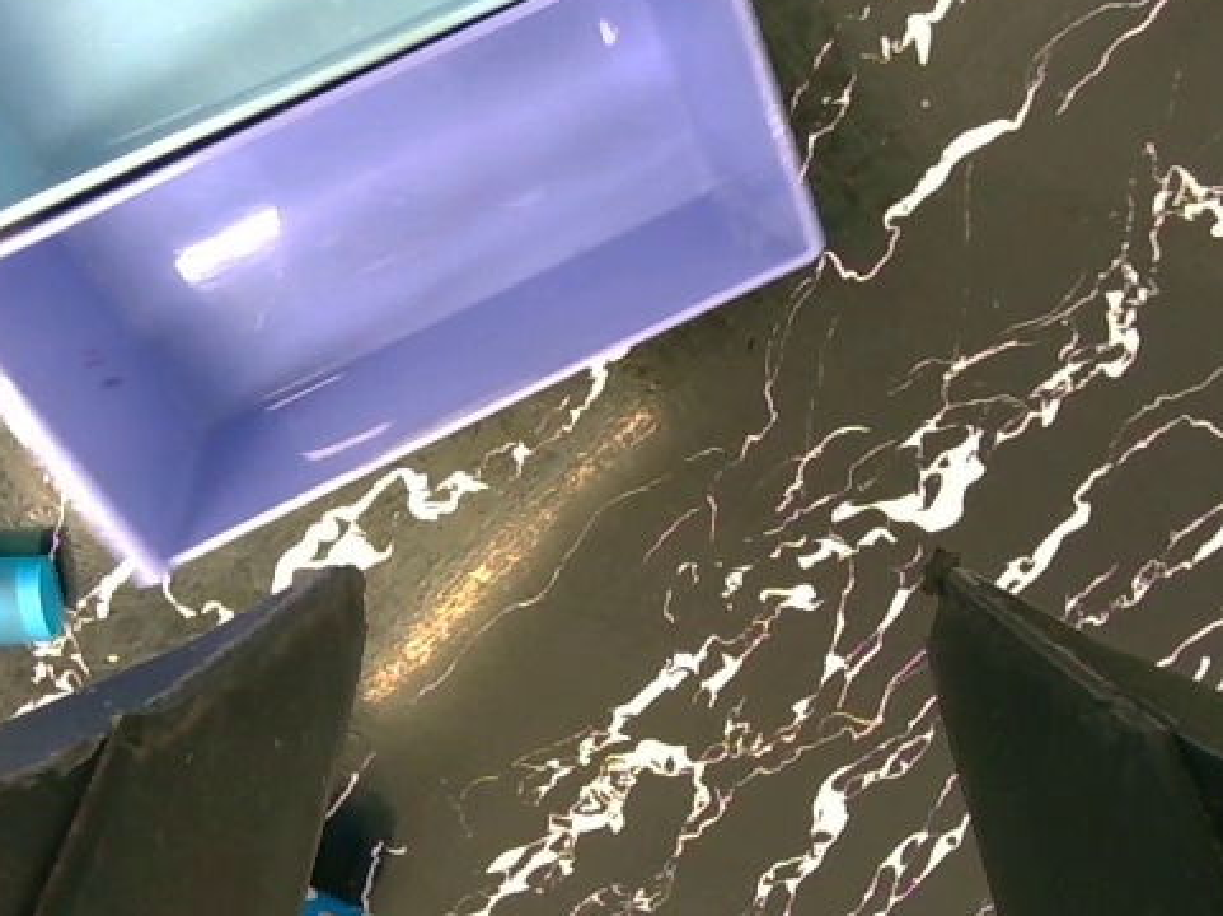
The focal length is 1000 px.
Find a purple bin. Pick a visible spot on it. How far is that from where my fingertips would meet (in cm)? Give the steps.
Where the fingertips would meet: pixel (638, 591), depth ≈ 14.9 cm
Purple bin: pixel (214, 342), depth ≈ 26.8 cm
Ahead = object depth − fingertip depth = 26.8 − 14.9 = 11.9 cm
Right of the fingertips ≈ -11.6 cm
Down from the fingertips ≈ -5.2 cm
Total distance = √(ahead² + right² + down²) = √(11.9² + (-11.6)² + (-5.2)²) = 17.4 cm
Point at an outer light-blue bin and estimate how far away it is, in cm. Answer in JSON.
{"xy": [57, 11], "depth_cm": 23.2}
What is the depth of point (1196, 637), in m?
0.407
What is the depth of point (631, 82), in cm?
26.6
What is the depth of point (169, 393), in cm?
26.3
